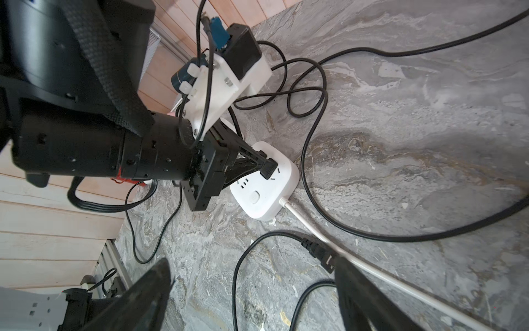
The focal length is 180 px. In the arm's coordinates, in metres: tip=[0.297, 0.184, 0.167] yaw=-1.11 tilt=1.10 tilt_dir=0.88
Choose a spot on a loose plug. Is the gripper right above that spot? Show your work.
Loose plug: at (316, 251)
Going straight down, the gripper lands at: (342, 270)
Offset right in the picture ≈ -0.018 m
Offset up in the picture ≈ 0.017 m
Picture right, in the arm's axes = (cos(yaw), sin(yaw)) = (cos(-1.11), sin(-1.11)) = (0.445, -0.896)
Picture up, in the arm's axes = (-sin(yaw), cos(yaw)) = (0.896, 0.445)
Move = offset right × picture right + offset up × picture up = -0.018 × (0.445, -0.896) + 0.017 × (0.896, 0.445) = (0.007, 0.024) m
Goal = tip + move = (0.297, 0.184) + (0.007, 0.024) = (0.304, 0.208) m
Distance to move = √(0.007² + 0.024²) = 0.025 m
Lined up (within 0.02 m)? 0.025 ≥ 0.02, so no
